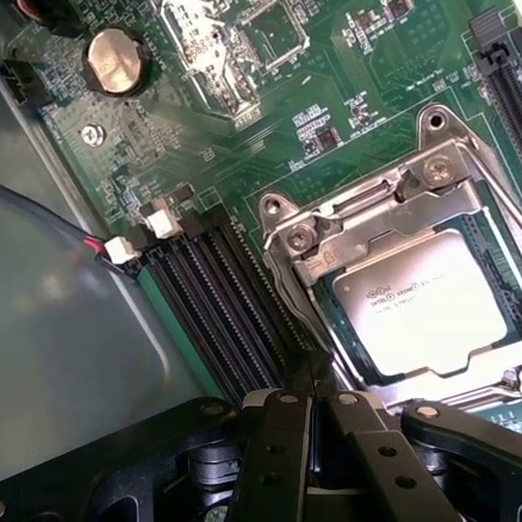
Operator: Cutting the print down the middle and keeping only the left piece, would you still have most of the processor socket located at (399, 298)?
Robot: no
Operator: If this photo were rotated 360 degrees, which side would the cpu socket located at (429, 296) be on, right or left?
Robot: right
